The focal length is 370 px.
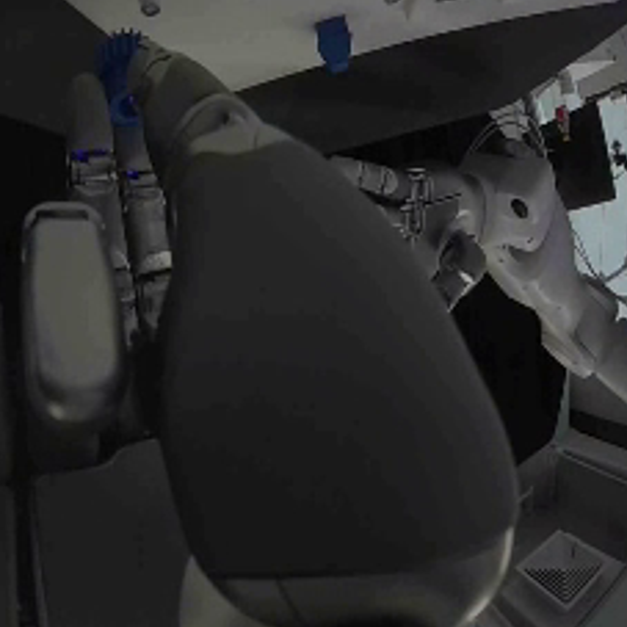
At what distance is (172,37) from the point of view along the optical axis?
162 millimetres

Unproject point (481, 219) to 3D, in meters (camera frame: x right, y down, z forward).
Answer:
(0.169, -0.066, 0.353)

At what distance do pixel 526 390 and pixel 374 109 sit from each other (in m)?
1.296

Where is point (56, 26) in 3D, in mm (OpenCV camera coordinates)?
(-113, -102, 116)

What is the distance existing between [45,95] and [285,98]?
21.1 centimetres

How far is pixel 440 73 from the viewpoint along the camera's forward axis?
1.155 ft

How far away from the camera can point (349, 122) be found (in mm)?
470

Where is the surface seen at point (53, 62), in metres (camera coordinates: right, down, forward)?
(-0.136, -0.104, 0.142)

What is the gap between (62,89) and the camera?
0.173 m

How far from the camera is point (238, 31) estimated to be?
178 millimetres

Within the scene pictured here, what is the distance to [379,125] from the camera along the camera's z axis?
1.755ft

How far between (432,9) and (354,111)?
0.241 meters

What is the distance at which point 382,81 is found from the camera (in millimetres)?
334

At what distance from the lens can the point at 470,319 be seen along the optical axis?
1298 mm

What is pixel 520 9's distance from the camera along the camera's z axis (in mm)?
225
